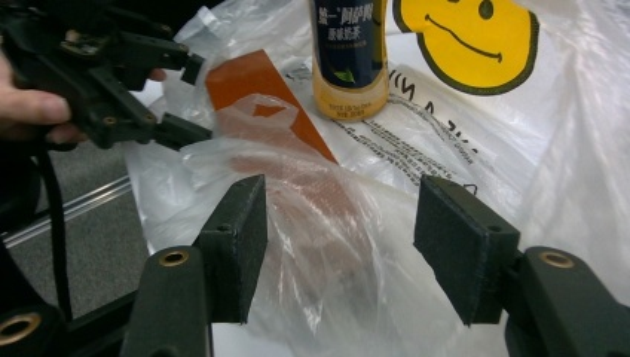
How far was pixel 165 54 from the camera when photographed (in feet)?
0.80

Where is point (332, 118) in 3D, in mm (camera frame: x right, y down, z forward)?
(14, -48, 253)

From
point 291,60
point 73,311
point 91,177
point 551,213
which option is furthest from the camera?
point 91,177

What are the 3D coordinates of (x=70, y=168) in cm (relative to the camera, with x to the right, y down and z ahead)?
(-99.3, -4.3, 130.6)

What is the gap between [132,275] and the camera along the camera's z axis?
957 millimetres

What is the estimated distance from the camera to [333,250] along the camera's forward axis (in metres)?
0.16

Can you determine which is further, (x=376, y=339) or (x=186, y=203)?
(x=186, y=203)

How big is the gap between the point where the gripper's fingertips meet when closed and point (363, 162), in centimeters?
11.2

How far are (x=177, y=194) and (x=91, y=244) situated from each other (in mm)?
1062

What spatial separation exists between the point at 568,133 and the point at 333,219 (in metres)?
0.18

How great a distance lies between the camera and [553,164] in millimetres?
192

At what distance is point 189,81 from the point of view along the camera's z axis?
262 mm

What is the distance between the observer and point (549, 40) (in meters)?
0.29

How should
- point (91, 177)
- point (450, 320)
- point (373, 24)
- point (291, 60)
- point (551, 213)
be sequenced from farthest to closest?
point (91, 177) > point (291, 60) > point (373, 24) > point (551, 213) > point (450, 320)

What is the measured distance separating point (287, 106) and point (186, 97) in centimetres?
13.6

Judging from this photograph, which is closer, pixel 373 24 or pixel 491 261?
pixel 491 261

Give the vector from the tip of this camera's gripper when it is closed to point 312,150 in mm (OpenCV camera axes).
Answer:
(-10, -24, 65)

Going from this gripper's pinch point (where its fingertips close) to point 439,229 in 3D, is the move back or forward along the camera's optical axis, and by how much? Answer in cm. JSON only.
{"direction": "back", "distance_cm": 2.1}

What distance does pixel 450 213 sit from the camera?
8.5cm

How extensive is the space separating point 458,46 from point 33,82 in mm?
280

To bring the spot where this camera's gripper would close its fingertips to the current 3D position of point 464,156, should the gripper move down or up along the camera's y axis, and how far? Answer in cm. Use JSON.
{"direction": "up", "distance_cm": 2.3}

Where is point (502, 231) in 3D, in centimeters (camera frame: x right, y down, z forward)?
(4.2, 1.2, 7.2)

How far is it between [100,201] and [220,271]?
133.3 centimetres

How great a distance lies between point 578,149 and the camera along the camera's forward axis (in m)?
0.20

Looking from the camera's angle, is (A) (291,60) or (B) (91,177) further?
(B) (91,177)

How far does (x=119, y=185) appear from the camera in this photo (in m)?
1.21

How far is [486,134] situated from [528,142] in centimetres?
2.5
